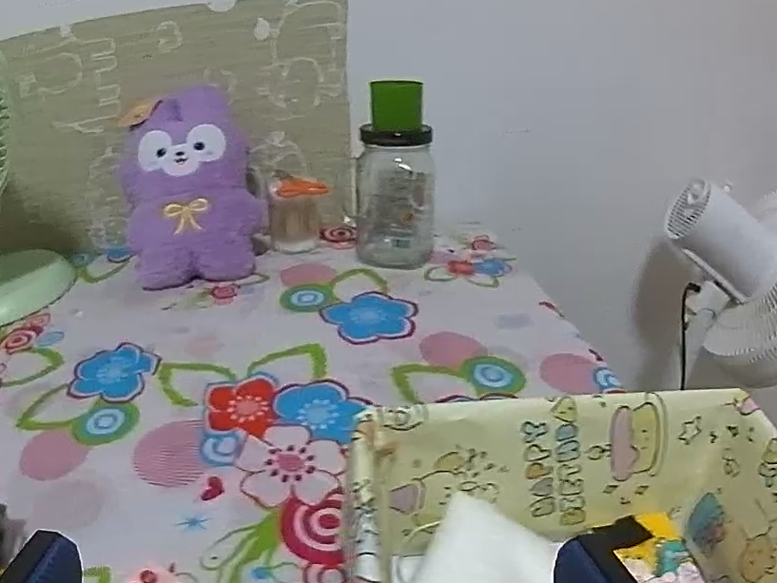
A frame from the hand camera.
Input: After turning this image 90 degrees to the left, is the white fan in the top or bottom half?
Output: Top
Input: Counting sideways only, which of the white fan or the jar sits farther from the left side of the frame?
Output: The white fan
Input: Which direction, left or right, would you tug the purple plush to get it nearer the middle of the image?
Output: Right
Input: Consider two statements: the purple plush is to the right of the jar, and the purple plush is to the left of the jar. Which statement holds, the first claim or the second claim?
Output: The second claim
